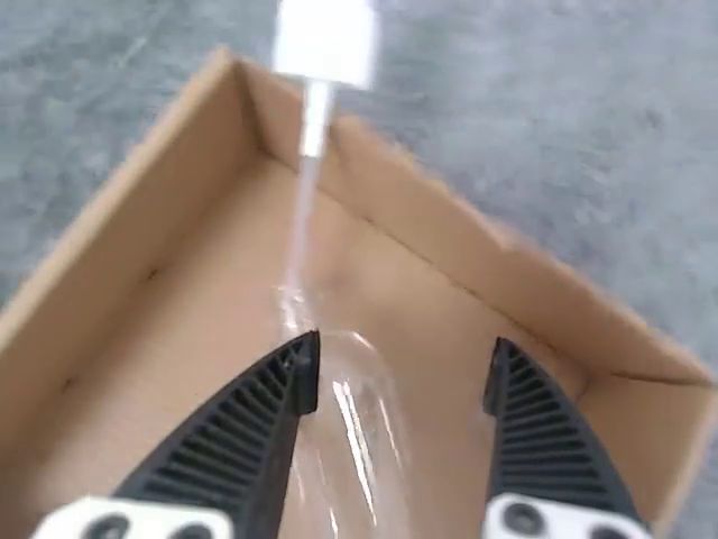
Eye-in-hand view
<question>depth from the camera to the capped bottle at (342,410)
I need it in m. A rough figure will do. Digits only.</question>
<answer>0.17</answer>
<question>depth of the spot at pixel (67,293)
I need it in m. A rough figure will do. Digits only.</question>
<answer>0.13</answer>
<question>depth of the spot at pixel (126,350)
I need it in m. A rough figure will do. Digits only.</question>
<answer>0.16</answer>
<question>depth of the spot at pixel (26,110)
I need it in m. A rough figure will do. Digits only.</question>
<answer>0.17</answer>
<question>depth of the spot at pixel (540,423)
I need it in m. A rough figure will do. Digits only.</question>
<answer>0.10</answer>
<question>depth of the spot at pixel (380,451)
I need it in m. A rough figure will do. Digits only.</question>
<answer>0.17</answer>
